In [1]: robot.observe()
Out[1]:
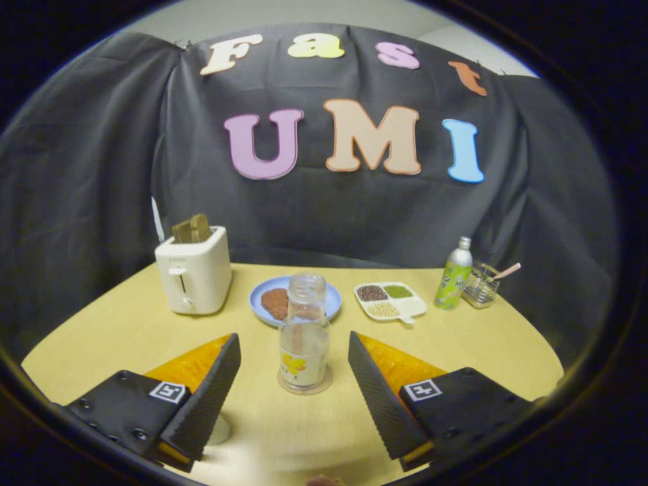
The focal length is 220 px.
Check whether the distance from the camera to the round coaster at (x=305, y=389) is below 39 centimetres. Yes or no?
yes

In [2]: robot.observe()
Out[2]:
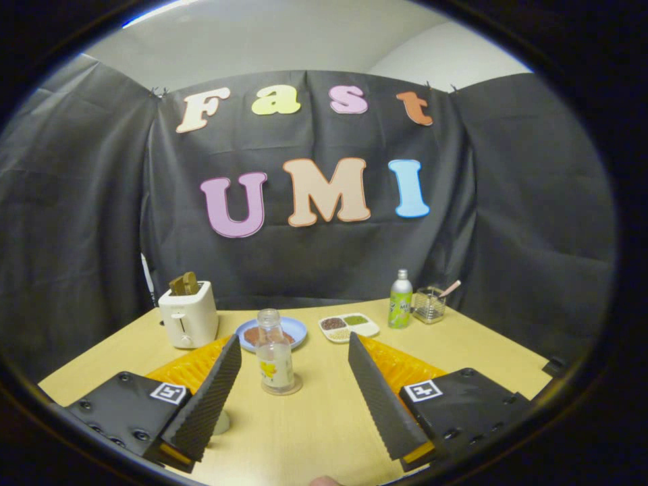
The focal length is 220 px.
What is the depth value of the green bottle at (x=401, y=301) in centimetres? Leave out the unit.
56

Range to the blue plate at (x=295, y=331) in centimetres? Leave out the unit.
57

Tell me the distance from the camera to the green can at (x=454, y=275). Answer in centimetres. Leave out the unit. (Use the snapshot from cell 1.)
43

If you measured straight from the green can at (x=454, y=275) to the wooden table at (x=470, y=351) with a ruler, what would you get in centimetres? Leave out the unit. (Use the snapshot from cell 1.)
20

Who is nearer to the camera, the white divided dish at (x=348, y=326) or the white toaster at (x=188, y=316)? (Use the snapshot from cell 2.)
white toaster

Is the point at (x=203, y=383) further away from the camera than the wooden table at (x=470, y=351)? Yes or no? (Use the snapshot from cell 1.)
no

